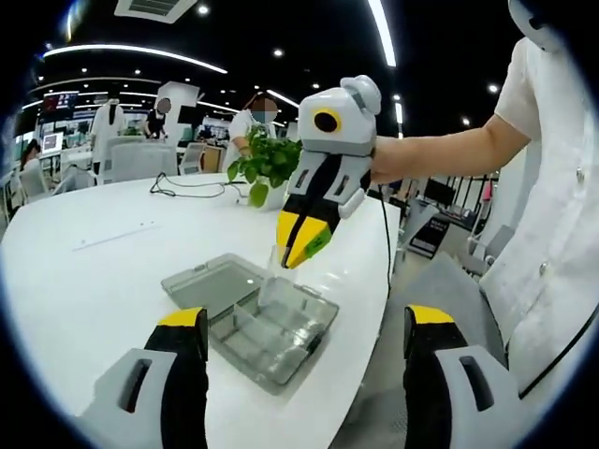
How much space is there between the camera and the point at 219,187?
92.8 centimetres

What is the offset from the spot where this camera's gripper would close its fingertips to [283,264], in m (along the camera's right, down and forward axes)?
(-0.021, -0.024, 0.051)

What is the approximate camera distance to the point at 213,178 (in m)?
1.102

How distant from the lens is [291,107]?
5040mm

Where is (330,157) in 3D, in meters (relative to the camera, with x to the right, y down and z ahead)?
(0.030, -0.072, 0.208)

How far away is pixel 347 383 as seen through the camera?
19.2 centimetres

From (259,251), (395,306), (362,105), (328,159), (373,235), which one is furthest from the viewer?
(373,235)

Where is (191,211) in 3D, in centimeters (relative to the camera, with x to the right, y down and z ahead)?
(-37.1, -3.8, 57.7)

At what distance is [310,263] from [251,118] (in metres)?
1.507

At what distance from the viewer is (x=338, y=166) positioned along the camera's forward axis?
20.5 centimetres

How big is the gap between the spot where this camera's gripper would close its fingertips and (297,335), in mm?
182

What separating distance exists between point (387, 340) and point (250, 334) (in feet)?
0.723

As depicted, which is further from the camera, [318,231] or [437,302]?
[437,302]

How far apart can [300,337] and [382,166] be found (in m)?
0.260

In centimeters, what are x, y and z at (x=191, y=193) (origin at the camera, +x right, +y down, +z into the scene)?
(-48.8, -13.2, 75.3)

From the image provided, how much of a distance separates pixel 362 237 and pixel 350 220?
180mm

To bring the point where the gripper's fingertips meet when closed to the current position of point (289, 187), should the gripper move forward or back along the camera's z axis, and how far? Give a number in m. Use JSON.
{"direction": "forward", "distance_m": 0.086}

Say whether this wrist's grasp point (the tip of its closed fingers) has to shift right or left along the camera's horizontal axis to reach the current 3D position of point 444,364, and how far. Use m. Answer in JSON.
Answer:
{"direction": "right", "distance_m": 0.050}

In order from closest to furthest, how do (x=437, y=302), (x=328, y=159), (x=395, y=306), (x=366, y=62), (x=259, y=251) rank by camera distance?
(x=328, y=159)
(x=437, y=302)
(x=395, y=306)
(x=259, y=251)
(x=366, y=62)

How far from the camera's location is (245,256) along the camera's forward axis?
429 mm

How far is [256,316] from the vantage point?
278 millimetres

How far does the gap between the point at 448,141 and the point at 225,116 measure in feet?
19.869

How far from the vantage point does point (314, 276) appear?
1.387 feet

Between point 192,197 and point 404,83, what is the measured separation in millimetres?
4116

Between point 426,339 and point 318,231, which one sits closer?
point 426,339

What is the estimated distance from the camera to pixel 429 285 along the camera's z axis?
0.957 feet

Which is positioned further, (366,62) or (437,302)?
(366,62)
